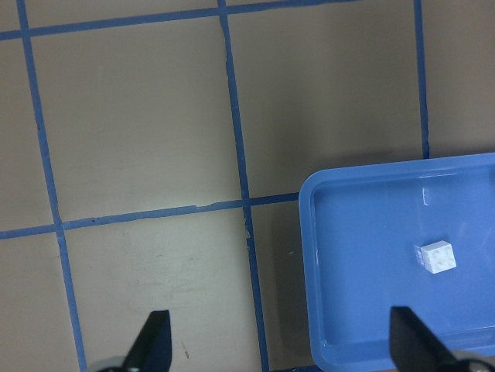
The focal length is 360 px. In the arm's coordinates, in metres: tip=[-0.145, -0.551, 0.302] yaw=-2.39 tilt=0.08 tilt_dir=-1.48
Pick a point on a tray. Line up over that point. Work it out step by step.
Tray: pixel (366, 215)
Going straight down, the gripper lands at: (249, 219)
Gap right in the picture ≈ 0.153 m
Gap up in the picture ≈ 0.003 m
Picture right, in the arm's axes = (cos(yaw), sin(yaw)) = (cos(-2.39), sin(-2.39)) = (-0.731, -0.683)
Picture up, in the arm's axes = (-sin(yaw), cos(yaw)) = (0.683, -0.731)
Move = gap right · picture right + gap up · picture up = 0.153 · (-0.731, -0.683) + 0.003 · (0.683, -0.731) = (-0.110, -0.107) m
Goal = tip + move = (-0.145, -0.551) + (-0.110, -0.107) = (-0.255, -0.658) m
Distance to move = √((-0.110)² + (-0.107)²) = 0.153 m
Lined up already (within 0.02 m)? 0.153 ≥ 0.02, so no
